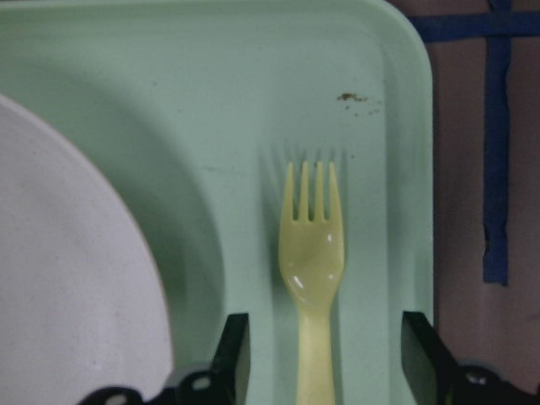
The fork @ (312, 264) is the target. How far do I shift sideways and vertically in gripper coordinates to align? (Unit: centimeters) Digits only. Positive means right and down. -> [-0.4, -2.3]
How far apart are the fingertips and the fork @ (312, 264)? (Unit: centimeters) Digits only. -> 2.7
